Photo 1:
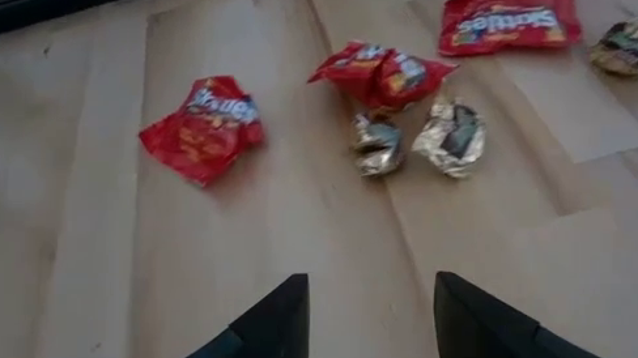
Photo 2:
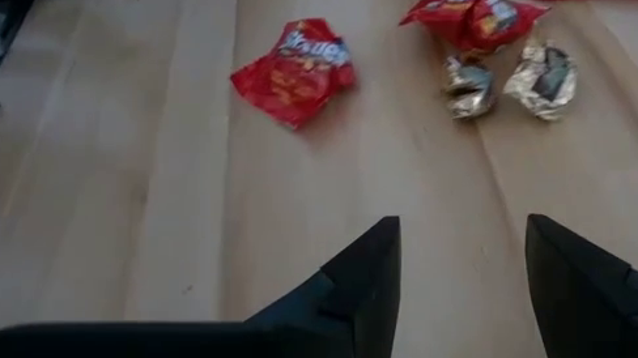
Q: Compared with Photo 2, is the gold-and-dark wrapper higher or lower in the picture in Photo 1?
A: Lower
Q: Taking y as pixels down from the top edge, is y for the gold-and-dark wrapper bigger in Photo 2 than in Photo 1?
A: No
